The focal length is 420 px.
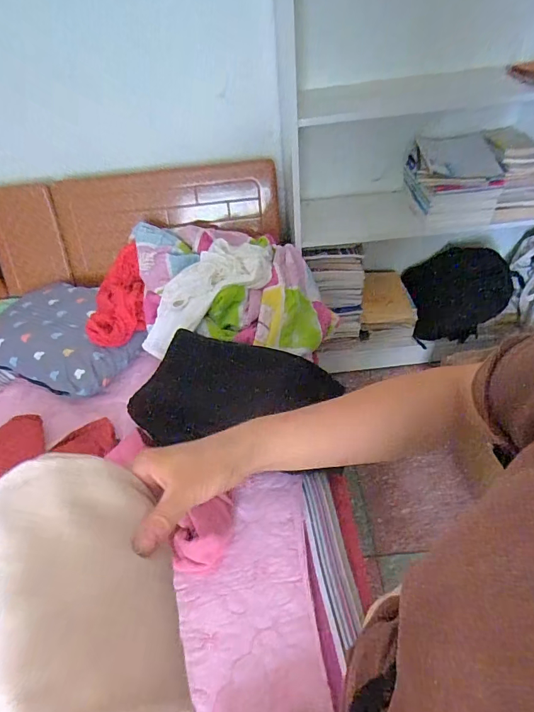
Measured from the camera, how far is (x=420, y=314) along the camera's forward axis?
1.621 meters

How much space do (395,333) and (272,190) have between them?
0.713m

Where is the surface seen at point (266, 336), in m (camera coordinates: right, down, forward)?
(-0.003, -0.053, 1.124)

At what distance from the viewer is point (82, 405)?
3.667ft

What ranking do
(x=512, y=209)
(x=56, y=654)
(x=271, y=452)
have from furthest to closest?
(x=512, y=209)
(x=271, y=452)
(x=56, y=654)

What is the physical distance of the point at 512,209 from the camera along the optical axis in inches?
51.26

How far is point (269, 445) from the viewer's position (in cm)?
36.1

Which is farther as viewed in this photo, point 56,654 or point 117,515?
point 117,515

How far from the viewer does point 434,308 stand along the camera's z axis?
5.350 feet

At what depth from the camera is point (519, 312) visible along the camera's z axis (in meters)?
1.603

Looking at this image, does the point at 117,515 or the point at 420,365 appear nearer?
the point at 117,515

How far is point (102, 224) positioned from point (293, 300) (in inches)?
30.71

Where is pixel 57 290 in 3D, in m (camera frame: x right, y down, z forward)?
(-0.705, -0.222, 1.412)

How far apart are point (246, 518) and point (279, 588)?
5.66 inches

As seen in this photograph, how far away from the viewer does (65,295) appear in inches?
54.25

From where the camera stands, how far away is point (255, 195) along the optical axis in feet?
4.854

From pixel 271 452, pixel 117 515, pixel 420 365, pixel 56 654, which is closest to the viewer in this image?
pixel 56 654

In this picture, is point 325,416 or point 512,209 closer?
point 325,416

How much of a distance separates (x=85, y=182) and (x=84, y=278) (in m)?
0.339

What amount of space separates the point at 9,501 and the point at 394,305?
1482 mm

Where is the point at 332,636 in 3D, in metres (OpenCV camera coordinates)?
(0.106, 0.456, 0.683)

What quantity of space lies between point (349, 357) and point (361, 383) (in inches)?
5.74

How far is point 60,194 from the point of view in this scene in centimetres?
140.2
